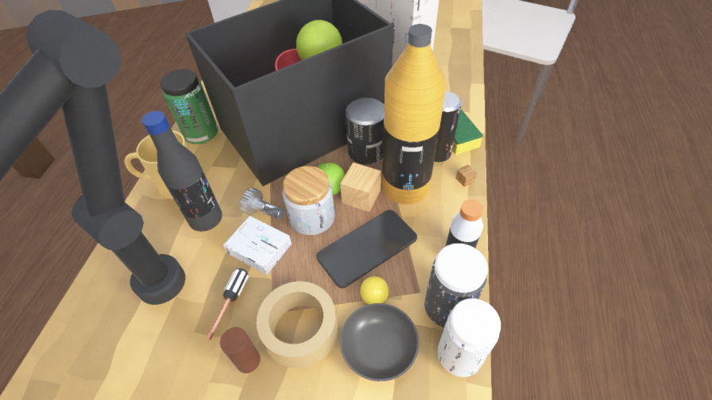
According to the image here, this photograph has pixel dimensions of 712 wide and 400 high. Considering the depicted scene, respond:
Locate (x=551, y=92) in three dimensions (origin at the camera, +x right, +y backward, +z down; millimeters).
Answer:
(1038, -2274, -573)

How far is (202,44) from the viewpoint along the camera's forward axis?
762mm

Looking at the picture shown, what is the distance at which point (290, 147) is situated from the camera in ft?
2.557

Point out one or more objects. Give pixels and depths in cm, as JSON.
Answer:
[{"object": "jar", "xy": [308, 200], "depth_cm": 65.8}, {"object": "bottle", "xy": [412, 119], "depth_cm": 61.2}, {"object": "screwdriver", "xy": [230, 295], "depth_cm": 64.4}]

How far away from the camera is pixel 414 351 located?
0.584 metres

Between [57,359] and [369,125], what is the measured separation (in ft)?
1.948

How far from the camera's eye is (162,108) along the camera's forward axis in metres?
2.292

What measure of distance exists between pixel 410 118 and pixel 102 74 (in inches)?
14.92

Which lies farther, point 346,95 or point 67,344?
point 346,95

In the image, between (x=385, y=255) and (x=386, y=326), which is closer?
(x=386, y=326)

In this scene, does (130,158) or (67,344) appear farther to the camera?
(130,158)

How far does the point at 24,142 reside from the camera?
15.95 inches

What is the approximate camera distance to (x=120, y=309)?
0.658 meters

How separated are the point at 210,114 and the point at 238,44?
0.151 m

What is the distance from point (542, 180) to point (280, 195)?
1.473m

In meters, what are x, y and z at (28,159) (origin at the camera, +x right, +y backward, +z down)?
(-1.477, -1.925, -0.184)

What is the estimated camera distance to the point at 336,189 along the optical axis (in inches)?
29.70

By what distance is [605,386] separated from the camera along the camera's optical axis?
1359mm
